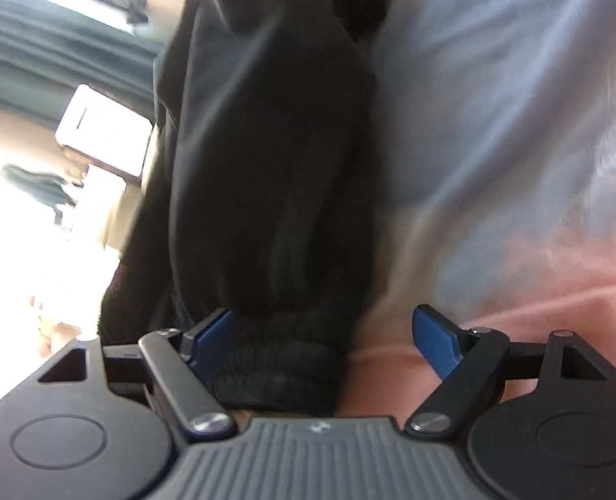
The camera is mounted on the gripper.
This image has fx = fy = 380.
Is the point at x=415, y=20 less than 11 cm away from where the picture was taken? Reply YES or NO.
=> NO.
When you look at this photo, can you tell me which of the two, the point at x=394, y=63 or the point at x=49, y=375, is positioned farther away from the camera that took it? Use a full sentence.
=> For the point at x=394, y=63 versus the point at x=49, y=375, the deeper object is the point at x=394, y=63.
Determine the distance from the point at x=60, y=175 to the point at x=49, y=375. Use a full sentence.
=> Taking depth into account, the point at x=60, y=175 and the point at x=49, y=375 are 216.2 cm apart.
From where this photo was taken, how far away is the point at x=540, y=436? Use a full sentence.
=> In camera coordinates, the point at x=540, y=436 has a depth of 4.9 cm.
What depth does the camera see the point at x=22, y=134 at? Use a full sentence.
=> Relative to the camera, the point at x=22, y=134 sits at a depth of 169.1 cm.
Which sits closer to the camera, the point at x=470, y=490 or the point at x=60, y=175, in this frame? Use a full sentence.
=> Between the point at x=60, y=175 and the point at x=470, y=490, the nearer to the camera turns out to be the point at x=470, y=490.
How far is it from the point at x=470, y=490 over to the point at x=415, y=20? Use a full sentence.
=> The distance from the point at x=470, y=490 to the point at x=415, y=20 is 24.9 cm.
